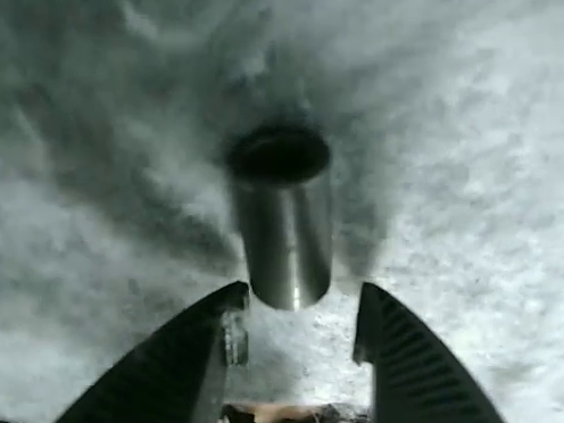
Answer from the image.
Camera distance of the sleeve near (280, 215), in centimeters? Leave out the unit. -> 9.2
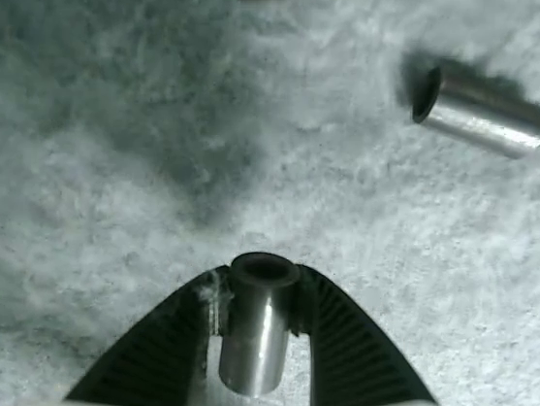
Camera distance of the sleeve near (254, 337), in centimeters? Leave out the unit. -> 11.6
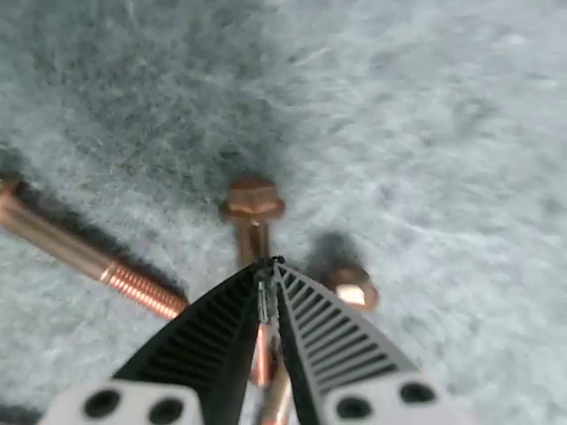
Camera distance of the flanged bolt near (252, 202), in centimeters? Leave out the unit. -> 11.3
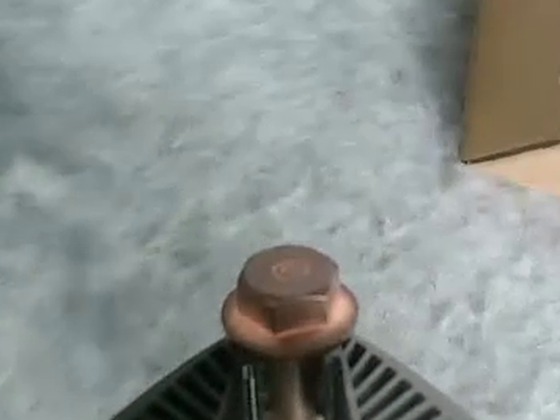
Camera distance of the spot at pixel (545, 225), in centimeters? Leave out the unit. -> 28.0
